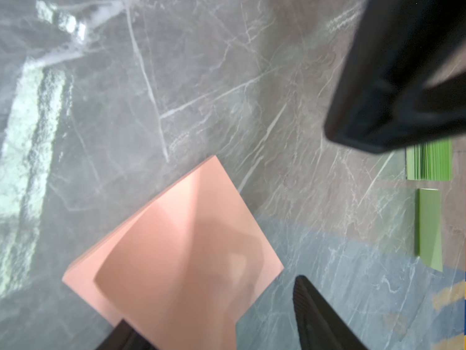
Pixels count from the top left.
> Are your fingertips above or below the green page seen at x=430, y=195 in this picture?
below
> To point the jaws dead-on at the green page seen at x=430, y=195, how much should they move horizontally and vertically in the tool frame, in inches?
right 9.2 inches; down 2.0 inches
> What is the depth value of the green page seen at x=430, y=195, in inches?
9.7 inches
